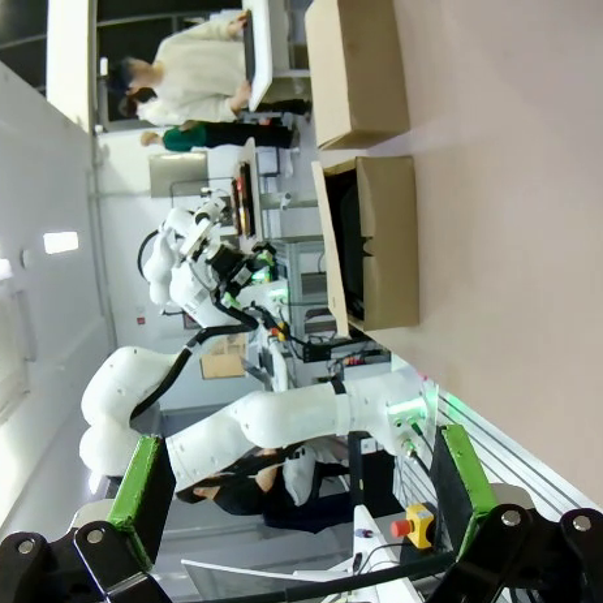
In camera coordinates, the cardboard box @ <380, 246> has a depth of 63.1 cm.
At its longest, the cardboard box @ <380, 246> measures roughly 23.9 cm.
